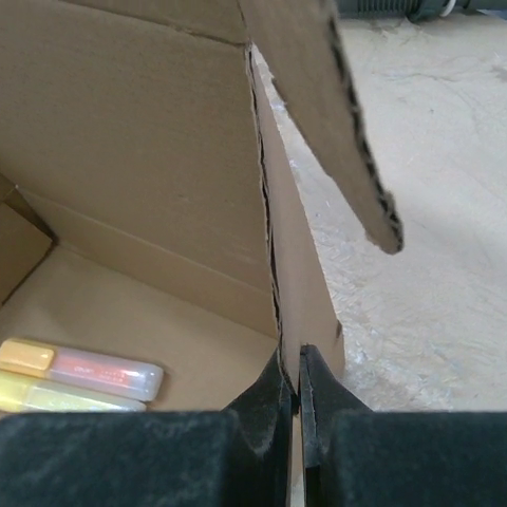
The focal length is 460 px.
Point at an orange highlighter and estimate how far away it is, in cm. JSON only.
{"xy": [121, 377], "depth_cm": 29.7}
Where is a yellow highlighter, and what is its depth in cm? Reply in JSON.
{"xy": [6, 391], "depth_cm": 29.5}
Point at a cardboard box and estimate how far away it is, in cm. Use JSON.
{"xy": [75, 148], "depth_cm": 18.5}
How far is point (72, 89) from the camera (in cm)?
14.5
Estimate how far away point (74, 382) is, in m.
0.302
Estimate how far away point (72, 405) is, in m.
0.292
